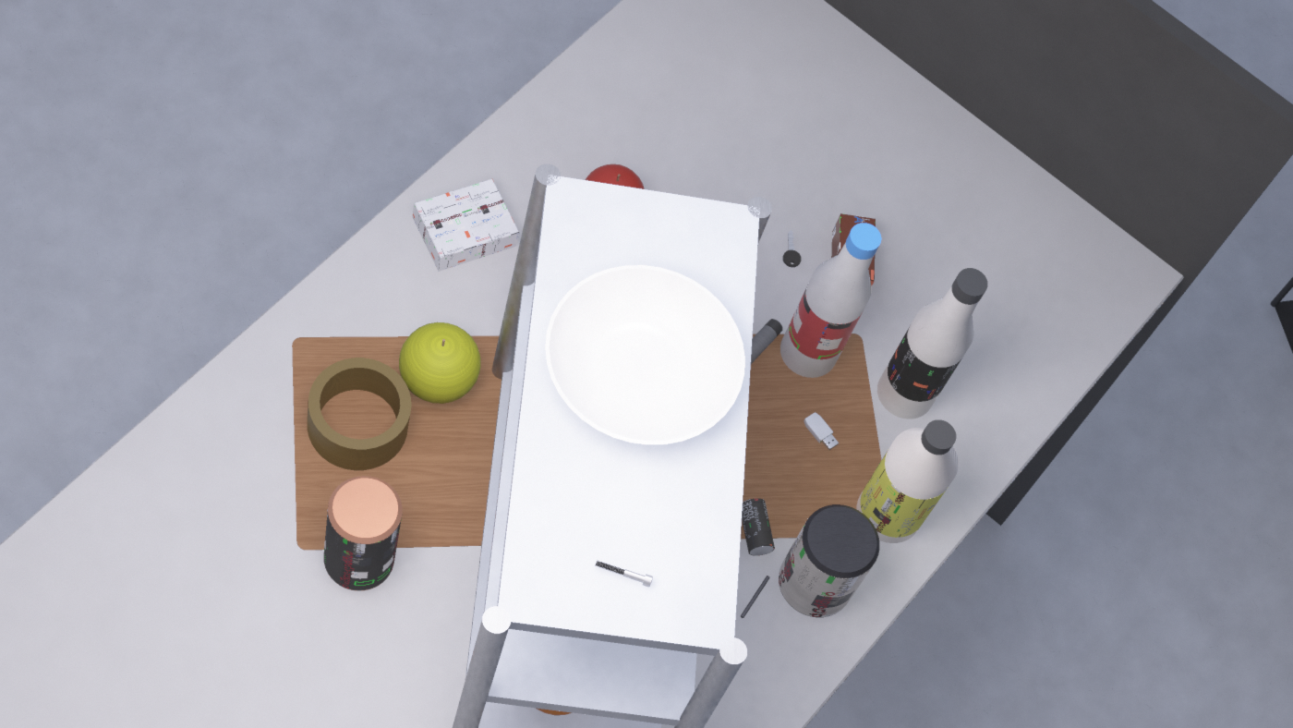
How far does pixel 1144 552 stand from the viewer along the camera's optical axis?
2930 mm

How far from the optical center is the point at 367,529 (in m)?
1.906

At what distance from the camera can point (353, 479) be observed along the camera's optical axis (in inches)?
75.90

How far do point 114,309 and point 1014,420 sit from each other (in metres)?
1.259

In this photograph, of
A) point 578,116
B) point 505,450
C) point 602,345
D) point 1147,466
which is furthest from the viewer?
point 1147,466

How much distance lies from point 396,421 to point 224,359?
0.627ft

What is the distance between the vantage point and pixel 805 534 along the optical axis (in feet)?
6.530

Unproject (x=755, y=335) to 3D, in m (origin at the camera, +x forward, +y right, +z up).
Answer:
(2.189, 0.111, 0.029)

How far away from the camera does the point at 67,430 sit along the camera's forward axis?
9.034 ft

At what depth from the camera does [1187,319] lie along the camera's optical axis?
311.9cm

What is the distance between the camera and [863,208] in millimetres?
2301

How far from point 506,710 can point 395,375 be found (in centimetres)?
34.1

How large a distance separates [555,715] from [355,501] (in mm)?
271

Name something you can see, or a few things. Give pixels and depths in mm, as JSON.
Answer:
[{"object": "bottle", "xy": [831, 306], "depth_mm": 2070}, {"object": "can", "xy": [362, 532], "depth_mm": 1904}]

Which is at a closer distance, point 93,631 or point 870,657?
point 93,631

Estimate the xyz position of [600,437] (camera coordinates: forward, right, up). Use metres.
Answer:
(1.717, -0.036, -0.059)

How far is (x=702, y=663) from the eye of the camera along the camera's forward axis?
2.031 meters

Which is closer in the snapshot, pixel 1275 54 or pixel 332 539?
pixel 332 539
